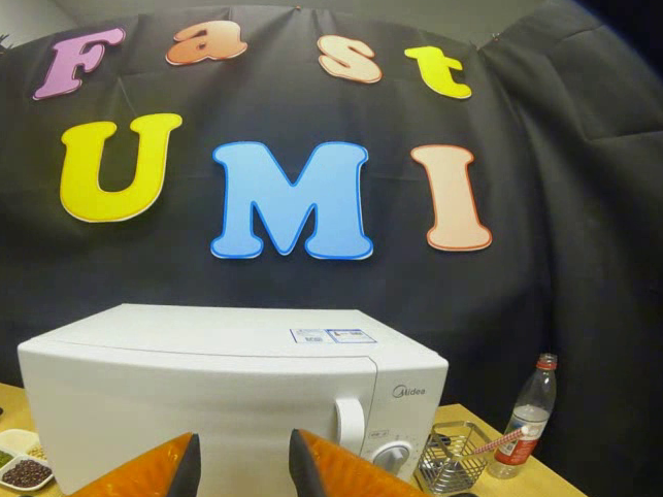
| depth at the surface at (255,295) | 26.1 in. |
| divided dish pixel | (10,460) |
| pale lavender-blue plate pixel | Pale lavender-blue plate not found. |
